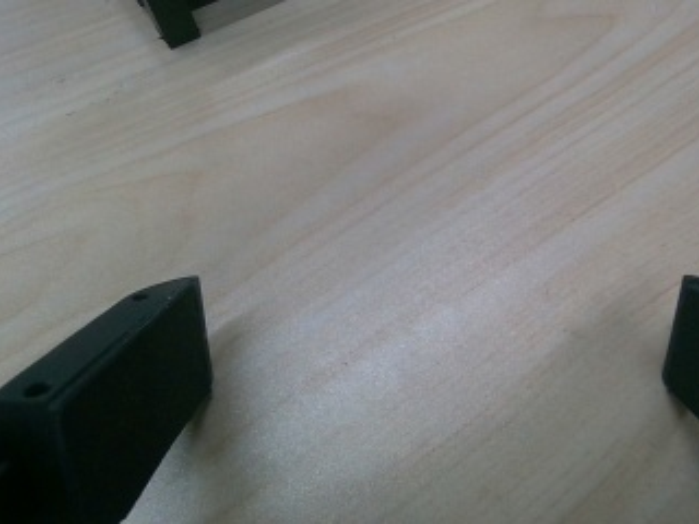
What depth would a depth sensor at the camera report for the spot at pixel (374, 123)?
~0.145 m

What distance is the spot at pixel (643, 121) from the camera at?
~0.140 m

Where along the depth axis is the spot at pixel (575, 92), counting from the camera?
~0.147 m

